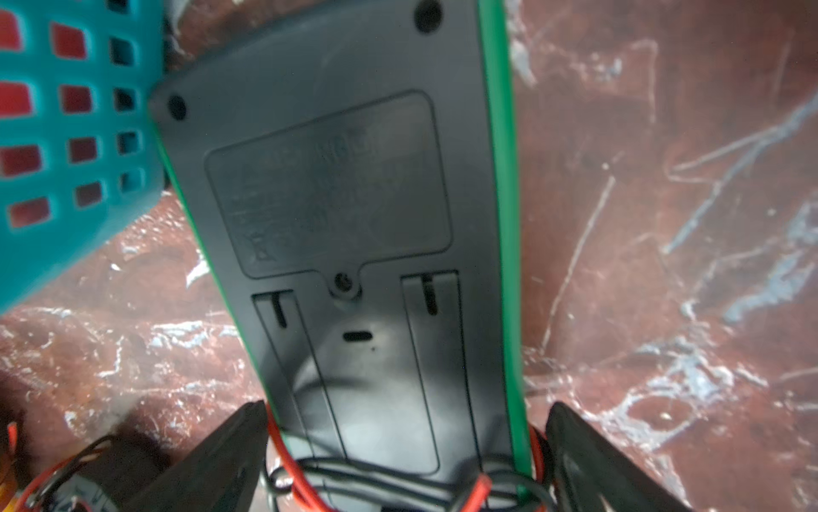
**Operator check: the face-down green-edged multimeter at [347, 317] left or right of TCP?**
Easy: left.

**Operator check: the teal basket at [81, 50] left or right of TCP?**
Easy: left.

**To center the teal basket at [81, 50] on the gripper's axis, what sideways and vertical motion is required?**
The gripper should go 0.072 meters to the left and 0.097 meters up.

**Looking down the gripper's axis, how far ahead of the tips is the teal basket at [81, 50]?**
Looks like 0.012 meters.

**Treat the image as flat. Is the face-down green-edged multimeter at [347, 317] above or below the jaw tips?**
The face-down green-edged multimeter at [347, 317] appears above the jaw tips in the image.

